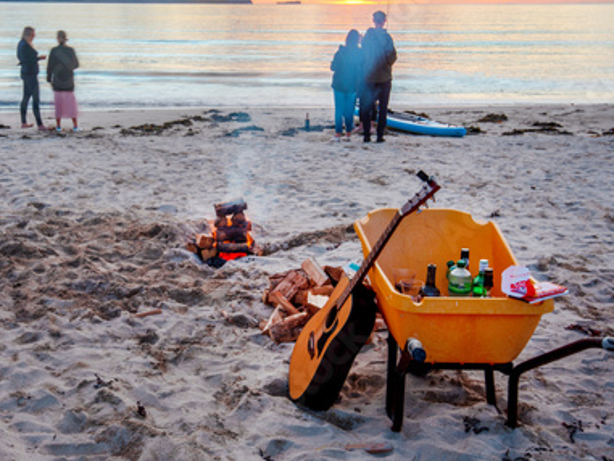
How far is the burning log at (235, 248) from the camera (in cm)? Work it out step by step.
Edges: (216, 247), (250, 248)
Real span: about 33.0 cm
Apparent span = sqrt((250 - 216)^2 + (248 - 247)^2) = 34 px
Focal length: about 570 px
Distance from the camera = focal length * real span / apparent span = 570 * 33.0 / 34 = 553.2 cm
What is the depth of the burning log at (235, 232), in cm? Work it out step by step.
Edges: (215, 231), (250, 230)
Real span: about 35.0 cm
Apparent span = sqrt((250 - 215)^2 + (231 - 230)^2) = 35 px
Distance from the camera = focal length * real span / apparent span = 570 * 35.0 / 35 = 570.0 cm
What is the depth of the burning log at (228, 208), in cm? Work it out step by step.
Edges: (214, 210), (247, 204)
Real span: about 32.8 cm
Apparent span = sqrt((247 - 214)^2 + (210 - 204)^2) = 34 px
Distance from the camera = focal length * real span / apparent span = 570 * 32.8 / 34 = 549.9 cm
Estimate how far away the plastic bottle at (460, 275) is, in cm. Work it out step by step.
Edges: (460, 259), (460, 296)
Real span: about 20.7 cm
Apparent span = 296 - 259 = 37 px
Distance from the camera = focal length * real span / apparent span = 570 * 20.7 / 37 = 318.9 cm
